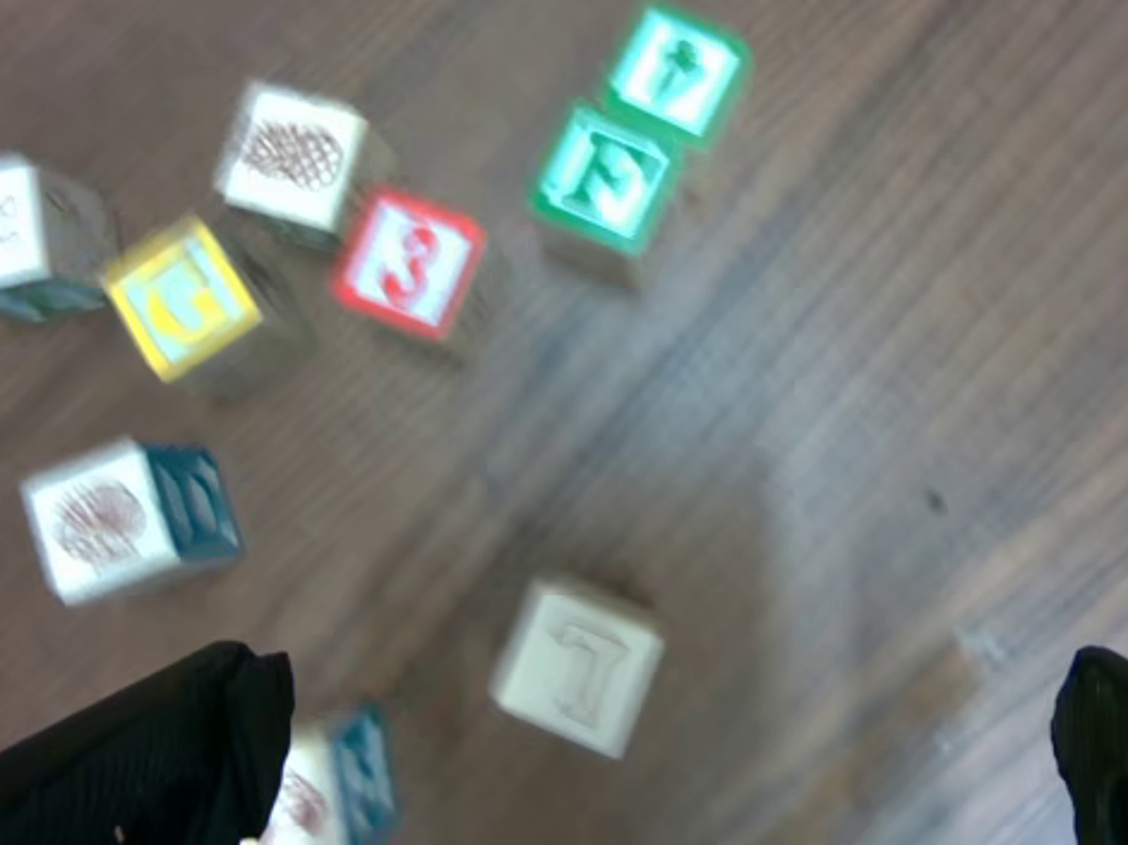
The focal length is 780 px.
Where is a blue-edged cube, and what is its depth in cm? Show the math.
Pixel: (130, 519)
Opposite edges: (110, 445), (149, 582)
Apparent size = sqrt((149 - 110)^2 + (582 - 445)^2) = 142 px
Real size ≈ 3.5 cm
Depth = focal length * real size / apparent size = 780 * 3.5 / 142 = 19.2 cm
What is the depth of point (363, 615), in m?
0.211
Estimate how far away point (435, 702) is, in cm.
20.8
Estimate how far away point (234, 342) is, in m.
0.190
